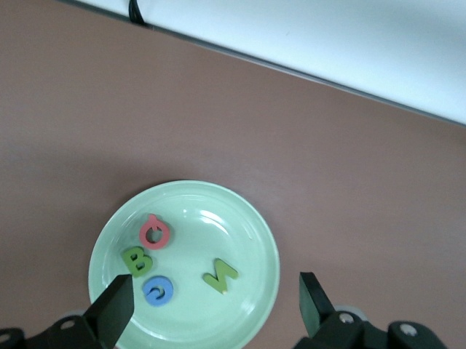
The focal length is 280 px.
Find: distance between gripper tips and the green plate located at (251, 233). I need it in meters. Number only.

0.158

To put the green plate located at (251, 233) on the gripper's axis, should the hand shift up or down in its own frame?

down

